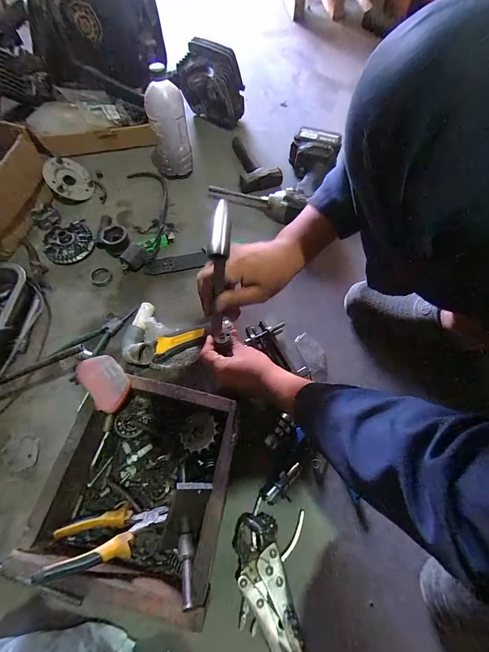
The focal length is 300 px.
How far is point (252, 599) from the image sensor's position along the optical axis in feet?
1.229

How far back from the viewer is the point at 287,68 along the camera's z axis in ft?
3.142

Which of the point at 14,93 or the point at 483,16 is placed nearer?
the point at 483,16

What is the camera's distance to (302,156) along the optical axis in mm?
683

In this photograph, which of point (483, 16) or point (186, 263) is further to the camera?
point (186, 263)

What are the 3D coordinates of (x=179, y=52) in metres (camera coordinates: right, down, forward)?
(-0.249, -1.055, 1.146)

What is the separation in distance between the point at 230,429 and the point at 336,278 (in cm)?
35.4

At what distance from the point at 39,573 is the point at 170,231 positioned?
0.582 metres

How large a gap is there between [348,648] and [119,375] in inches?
17.85

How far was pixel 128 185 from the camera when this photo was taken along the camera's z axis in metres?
0.728

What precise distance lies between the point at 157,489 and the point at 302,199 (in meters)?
0.590

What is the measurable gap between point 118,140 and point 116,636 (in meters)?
0.963

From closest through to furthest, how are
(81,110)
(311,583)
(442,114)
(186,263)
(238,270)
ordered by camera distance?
(442,114), (238,270), (311,583), (186,263), (81,110)

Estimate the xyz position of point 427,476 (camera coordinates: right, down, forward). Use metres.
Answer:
(0.134, 0.111, 0.218)

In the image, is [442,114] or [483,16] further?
[442,114]

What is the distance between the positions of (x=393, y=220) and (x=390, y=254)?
5.3 centimetres

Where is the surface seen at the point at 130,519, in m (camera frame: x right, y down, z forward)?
(-0.148, 0.251, 0.384)

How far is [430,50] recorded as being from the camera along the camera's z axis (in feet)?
0.644

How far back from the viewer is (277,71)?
92.4cm

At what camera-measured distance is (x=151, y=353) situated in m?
0.509

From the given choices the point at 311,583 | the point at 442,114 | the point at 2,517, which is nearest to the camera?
the point at 442,114

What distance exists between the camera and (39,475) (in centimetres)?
44.6

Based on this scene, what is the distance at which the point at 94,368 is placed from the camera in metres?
0.430
